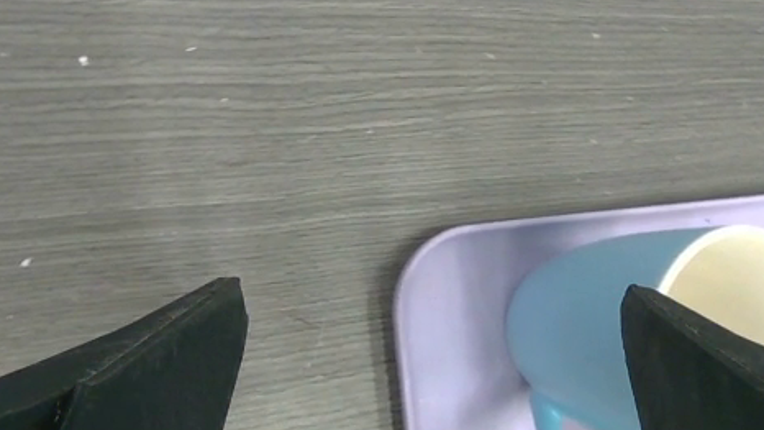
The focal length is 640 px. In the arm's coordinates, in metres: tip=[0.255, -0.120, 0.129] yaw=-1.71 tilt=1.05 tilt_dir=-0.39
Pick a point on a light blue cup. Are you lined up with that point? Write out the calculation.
Light blue cup: at (741, 276)
Spot straight below the gripper: (318, 295)
Offset right in the image ~ 0.128 m
Offset up in the image ~ 0.008 m
Image right, in the arm's axes = (cos(yaw), sin(yaw)) = (cos(-1.71), sin(-1.71)) = (-0.139, -0.990)
Image up, in the arm's axes = (-sin(yaw), cos(yaw)) = (0.990, -0.139)
Move = offset right * image right + offset up * image up = 0.128 * (-0.139, -0.990) + 0.008 * (0.990, -0.139) = (-0.010, -0.128) m
Goal = tip + move = (0.255, -0.120) + (-0.010, -0.128) = (0.245, -0.248) m
Distance to move = sqrt((-0.010)**2 + (-0.128)**2) = 0.128 m
Lined up (within 0.02 m)? 0.128 >= 0.02, so no
